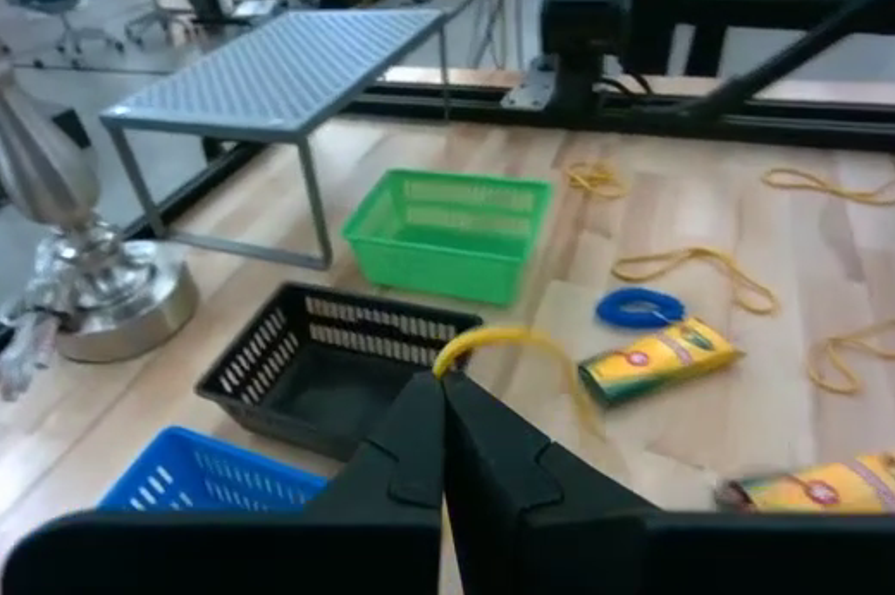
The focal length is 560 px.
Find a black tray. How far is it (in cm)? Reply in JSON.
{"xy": [307, 379], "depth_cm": 40.6}
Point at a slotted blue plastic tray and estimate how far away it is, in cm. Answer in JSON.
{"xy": [191, 472], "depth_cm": 32.4}
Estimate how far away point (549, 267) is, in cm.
47.3
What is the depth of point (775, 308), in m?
0.405
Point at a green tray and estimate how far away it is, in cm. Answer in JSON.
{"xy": [441, 231], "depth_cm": 52.3}
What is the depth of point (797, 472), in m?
0.292
